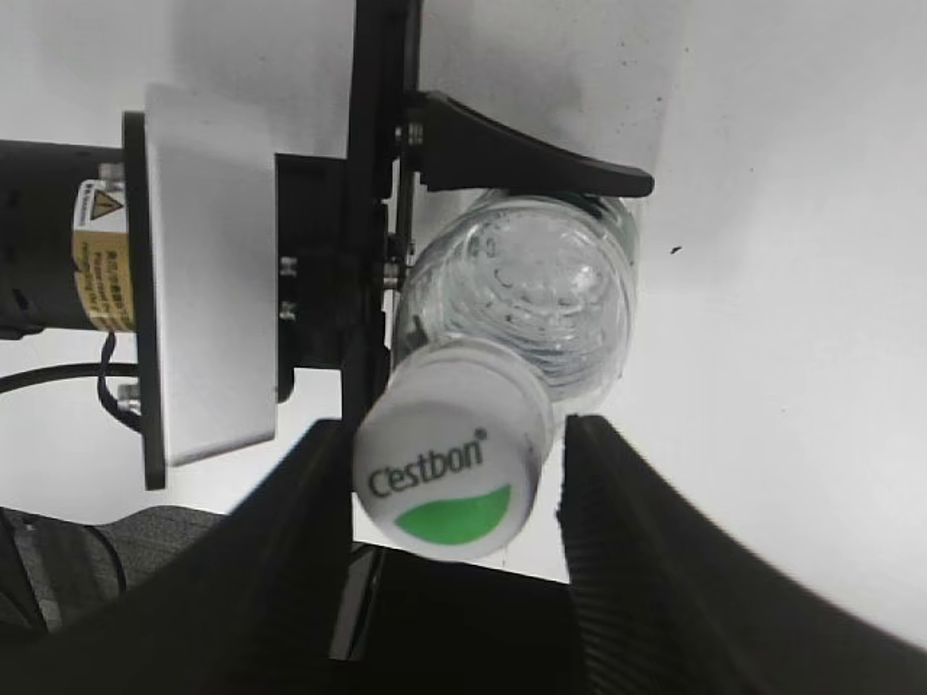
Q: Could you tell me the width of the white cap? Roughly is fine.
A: 0.03 m
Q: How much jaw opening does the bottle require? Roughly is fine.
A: 0.06 m
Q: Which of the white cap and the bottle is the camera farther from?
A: The bottle
